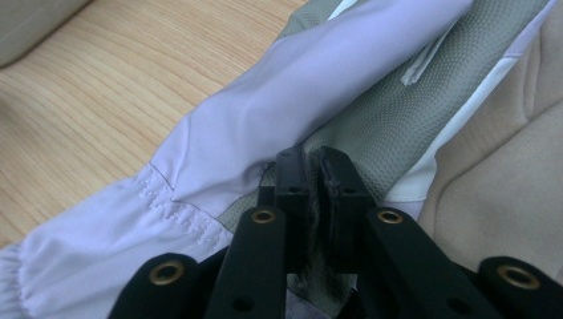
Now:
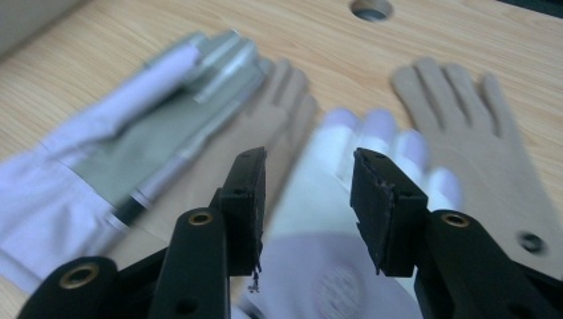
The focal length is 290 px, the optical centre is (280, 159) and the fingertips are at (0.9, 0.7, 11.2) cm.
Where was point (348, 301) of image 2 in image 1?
out of view
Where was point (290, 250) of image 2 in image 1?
out of view
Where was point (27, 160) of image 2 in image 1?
[124, 194]
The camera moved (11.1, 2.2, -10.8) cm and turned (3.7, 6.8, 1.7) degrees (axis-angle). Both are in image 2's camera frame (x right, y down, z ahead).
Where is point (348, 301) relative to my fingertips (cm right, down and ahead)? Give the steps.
Match in image 1: out of view, so can't triangulate
Estimated depth ≈ 15.5 cm
Right of the camera = (x - centre x) · depth / focal length = (348 - 280) · 15.5 / 290 = 3.6 cm
Down from the camera = (y - centre y) · depth / focal length = (301 - 159) · 15.5 / 290 = 7.6 cm
From the fingertips = (right, down, depth) - fingertips = (3.6, 7.6, 15.5) - (0.9, 0.7, 11.2) = (2.7, 6.9, 4.3) cm
Would closing now pinch that exact spot? no
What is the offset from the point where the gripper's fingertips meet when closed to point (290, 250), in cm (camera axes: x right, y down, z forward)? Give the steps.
Match in image 1: out of view, so can't triangulate
Estimated depth ≈ 16.5 cm
Right of the camera = (x - centre x) · depth / focal length = (290 - 280) · 16.5 / 290 = 0.6 cm
Down from the camera = (y - centre y) · depth / focal length = (250 - 159) · 16.5 / 290 = 5.2 cm
From the fingertips = (right, down, depth) - fingertips = (0.6, 5.2, 16.5) - (0.9, 0.7, 11.2) = (-0.3, 4.5, 5.3) cm
Would closing now pinch that exact spot? no
